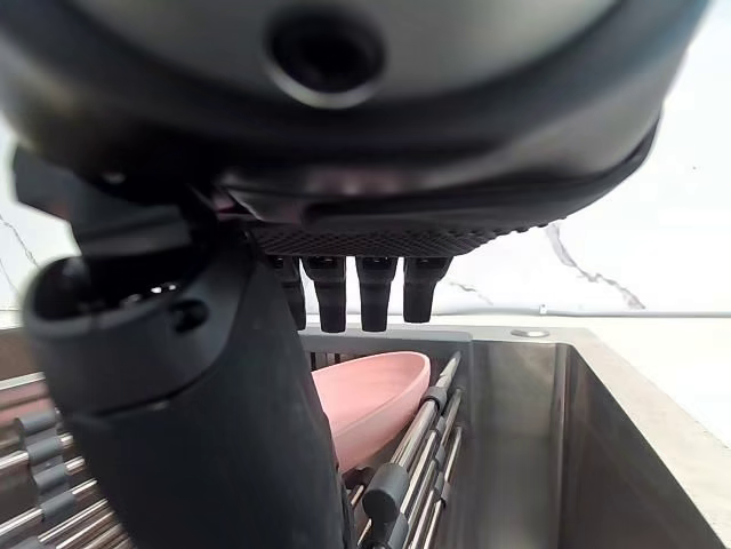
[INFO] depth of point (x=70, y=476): 0.202 m
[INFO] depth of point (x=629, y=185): 0.363 m
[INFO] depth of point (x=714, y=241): 0.342 m
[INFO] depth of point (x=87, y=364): 0.046 m
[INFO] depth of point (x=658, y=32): 0.042 m
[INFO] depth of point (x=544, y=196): 0.060 m
